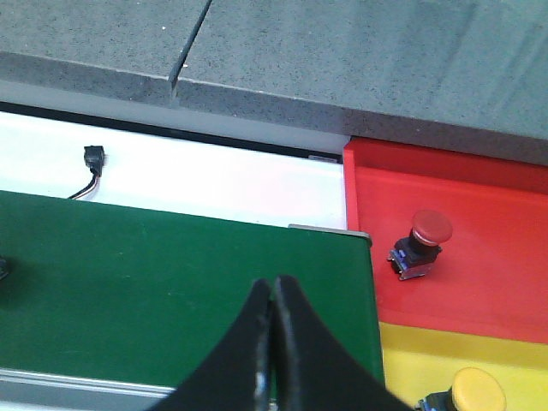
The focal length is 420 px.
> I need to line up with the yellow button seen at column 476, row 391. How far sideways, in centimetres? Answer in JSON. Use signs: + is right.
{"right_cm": 14.1}
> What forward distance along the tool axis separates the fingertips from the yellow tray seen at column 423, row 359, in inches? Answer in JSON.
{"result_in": 8.5}
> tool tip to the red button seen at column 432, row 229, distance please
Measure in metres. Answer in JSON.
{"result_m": 0.318}
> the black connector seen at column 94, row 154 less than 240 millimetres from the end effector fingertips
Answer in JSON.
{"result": false}
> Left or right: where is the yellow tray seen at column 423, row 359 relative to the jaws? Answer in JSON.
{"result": "right"}
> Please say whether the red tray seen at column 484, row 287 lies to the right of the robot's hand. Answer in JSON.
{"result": true}
